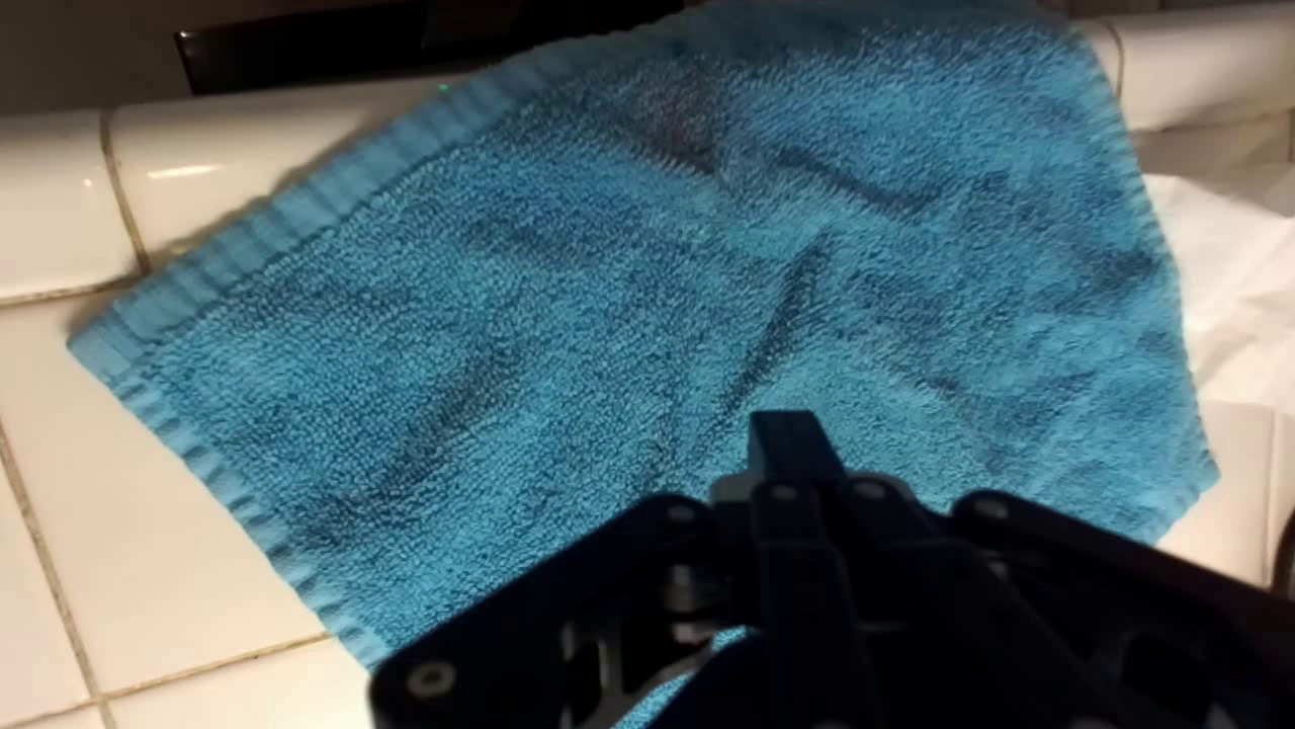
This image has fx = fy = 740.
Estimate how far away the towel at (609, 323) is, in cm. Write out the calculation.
Actual size ≈ 33.5 cm
Edge pixels: (122, 402), (1161, 234)
Apparent size = √((1161 − 122)² + (402 − 234)²) = 1052 px
Distance from the camera = focal length × actual size ÷ apparent size = 740 × 33.5 ÷ 1052 = 23.6 cm
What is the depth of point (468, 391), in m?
0.208
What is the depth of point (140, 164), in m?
0.177
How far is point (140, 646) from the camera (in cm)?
19.8
